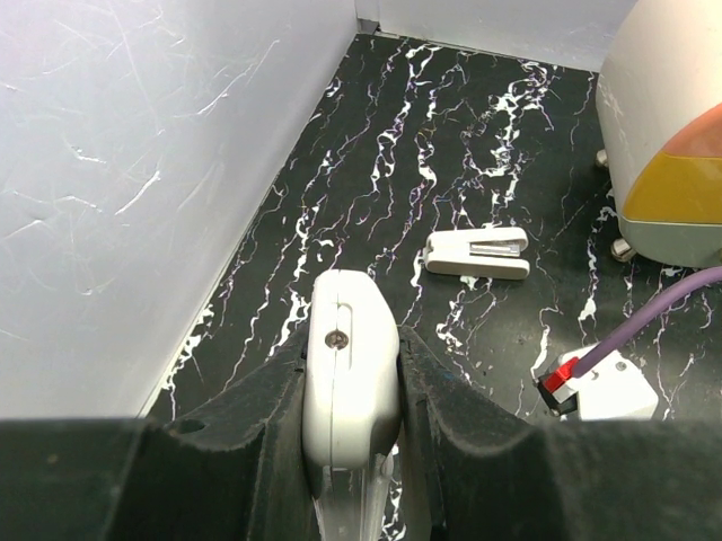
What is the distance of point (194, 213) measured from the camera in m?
0.506

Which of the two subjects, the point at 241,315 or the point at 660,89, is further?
the point at 241,315

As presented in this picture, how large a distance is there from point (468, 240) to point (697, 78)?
23.5 cm

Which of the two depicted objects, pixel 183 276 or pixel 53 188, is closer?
pixel 53 188

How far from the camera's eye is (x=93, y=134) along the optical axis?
367mm

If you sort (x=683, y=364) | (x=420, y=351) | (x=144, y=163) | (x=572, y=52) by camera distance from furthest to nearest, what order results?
(x=572, y=52) > (x=683, y=364) > (x=144, y=163) > (x=420, y=351)

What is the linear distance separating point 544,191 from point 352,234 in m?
0.229

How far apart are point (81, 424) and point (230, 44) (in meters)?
0.523

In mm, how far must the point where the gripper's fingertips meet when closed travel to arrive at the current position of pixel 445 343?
352

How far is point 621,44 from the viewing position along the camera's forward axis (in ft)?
1.458

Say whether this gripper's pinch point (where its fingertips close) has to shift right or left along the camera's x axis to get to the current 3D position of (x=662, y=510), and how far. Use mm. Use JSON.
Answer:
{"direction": "right", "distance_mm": 20}

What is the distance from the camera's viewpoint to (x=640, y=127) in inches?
15.67

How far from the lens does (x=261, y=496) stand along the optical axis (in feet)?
0.199

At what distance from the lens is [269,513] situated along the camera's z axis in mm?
66

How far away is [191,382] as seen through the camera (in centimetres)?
49.2

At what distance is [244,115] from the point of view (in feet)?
1.775

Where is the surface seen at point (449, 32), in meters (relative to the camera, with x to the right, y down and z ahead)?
(0.128, -0.345, 0.704)

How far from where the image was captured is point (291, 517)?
86 mm

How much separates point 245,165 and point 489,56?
14.90 inches

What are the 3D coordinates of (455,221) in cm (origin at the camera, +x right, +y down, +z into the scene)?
(10.7, -5.6, 55.5)

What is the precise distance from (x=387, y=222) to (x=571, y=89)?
318 mm

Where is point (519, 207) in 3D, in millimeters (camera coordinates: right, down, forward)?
(181, -72, 557)

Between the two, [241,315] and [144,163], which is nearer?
[144,163]

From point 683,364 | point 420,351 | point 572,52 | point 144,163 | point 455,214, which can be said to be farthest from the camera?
point 572,52

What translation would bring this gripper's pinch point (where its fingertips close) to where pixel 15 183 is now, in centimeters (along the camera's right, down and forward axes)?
(-22.7, -7.7, 17.2)

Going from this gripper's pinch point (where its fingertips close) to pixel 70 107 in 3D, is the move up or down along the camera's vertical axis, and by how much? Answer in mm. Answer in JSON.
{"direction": "up", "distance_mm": 134}

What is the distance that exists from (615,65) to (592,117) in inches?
6.58
